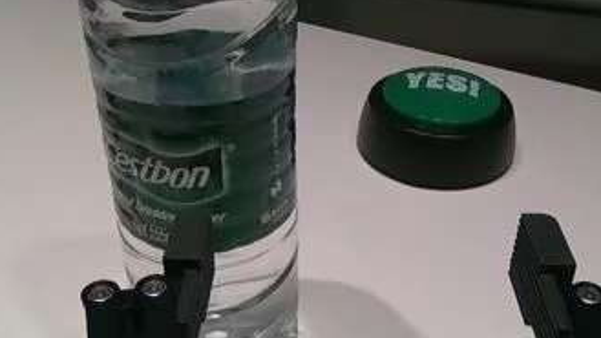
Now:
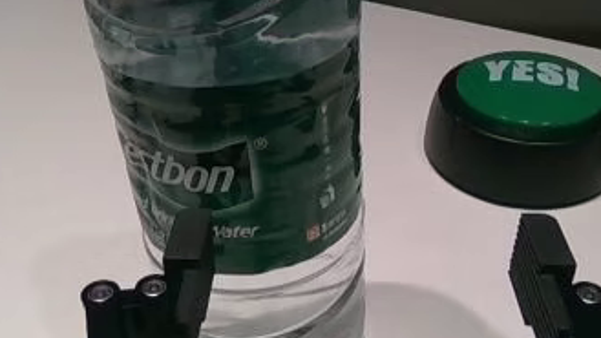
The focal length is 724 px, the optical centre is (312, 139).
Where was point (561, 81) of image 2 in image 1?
[465, 89]
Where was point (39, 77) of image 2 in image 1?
[30, 79]
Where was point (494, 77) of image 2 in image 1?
[412, 85]
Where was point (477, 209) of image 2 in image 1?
[398, 189]
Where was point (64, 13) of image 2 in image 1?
[50, 26]
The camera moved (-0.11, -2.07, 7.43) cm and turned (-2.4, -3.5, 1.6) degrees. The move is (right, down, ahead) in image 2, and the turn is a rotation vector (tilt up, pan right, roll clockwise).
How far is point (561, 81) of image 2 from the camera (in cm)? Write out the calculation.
Same point in image 1: (465, 89)
Lens distortion: small
With the camera's turn undone = (465, 89) rotated by (2.4, 3.5, -1.6) degrees = (511, 52)
Disparity in x = 511 - 561 = -50 px
Pixels from centre = 511 - 312 = 199 px
Depth = (focal length * move right - pixels from centre * move ahead) / disparity = (724 * (-0.11) - 199 * 7.43) / (-50) = (-79.64 - 1478.57) / (-50) = -1558.21 / (-50) = 31.2 cm
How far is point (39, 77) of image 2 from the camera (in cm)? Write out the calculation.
Same point in image 1: (30, 79)
Lens distortion: small
With the camera's turn undone = (30, 79) rotated by (2.4, 3.5, -1.6) degrees = (77, 57)
Disparity in x = 77 - 39 = 38 px
Pixels from centre = 77 - 312 = -235 px
Depth = (focal length * move right - pixels from centre * move ahead) / disparity = (724 * (-0.11) - (-235) * 7.43) / 38 = (-79.64 - (-1746.05)) / 38 = 1666.41 / 38 = 43.9 cm
